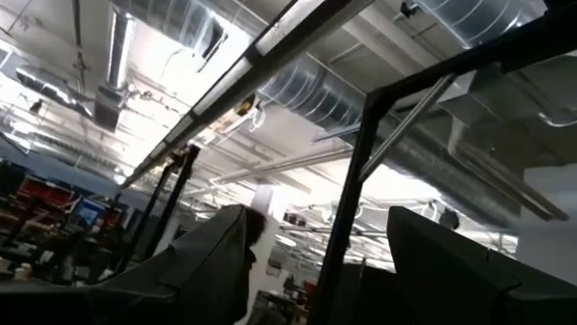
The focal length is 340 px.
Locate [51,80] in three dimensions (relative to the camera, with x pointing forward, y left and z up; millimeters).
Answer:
(4176, 2947, 1018)

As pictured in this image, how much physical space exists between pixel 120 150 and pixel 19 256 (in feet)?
10.971

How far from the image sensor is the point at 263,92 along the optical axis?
8.928ft

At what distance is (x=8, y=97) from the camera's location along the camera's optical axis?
4.479 m

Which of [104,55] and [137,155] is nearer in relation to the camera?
[104,55]

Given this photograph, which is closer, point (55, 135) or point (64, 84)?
point (64, 84)

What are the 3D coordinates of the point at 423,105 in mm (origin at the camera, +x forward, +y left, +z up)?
(706, -286, 121)

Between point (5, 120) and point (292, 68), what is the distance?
4.331 meters

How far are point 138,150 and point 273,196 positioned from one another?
7.223 feet

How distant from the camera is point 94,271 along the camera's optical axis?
2.564 m

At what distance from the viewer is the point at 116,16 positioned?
2707 mm

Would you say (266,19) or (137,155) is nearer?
(266,19)

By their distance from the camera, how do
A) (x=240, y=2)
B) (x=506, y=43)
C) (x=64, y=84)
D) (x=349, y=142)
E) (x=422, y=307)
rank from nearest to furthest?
(x=422, y=307) < (x=506, y=43) < (x=240, y=2) < (x=349, y=142) < (x=64, y=84)

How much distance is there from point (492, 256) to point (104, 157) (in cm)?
567.7

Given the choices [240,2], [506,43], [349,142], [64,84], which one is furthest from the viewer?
[64,84]

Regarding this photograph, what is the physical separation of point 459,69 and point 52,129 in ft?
18.048

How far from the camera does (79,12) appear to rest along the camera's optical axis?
3.153 m

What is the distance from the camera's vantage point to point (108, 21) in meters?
3.159

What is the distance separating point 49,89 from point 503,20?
4808 millimetres

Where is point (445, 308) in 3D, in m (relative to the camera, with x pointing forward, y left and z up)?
(0.074, -0.035, -0.033)

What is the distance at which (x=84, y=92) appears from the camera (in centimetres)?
452.2

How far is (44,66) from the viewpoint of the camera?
13.808 feet

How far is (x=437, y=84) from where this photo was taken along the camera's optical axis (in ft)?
2.301
